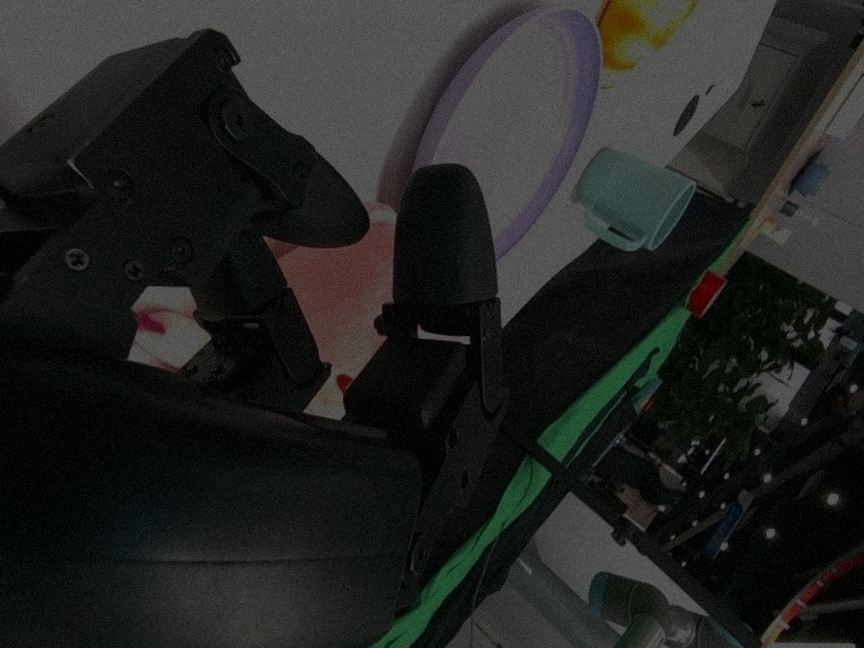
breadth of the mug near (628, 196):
106 mm.
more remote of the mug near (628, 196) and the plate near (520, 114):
The mug.
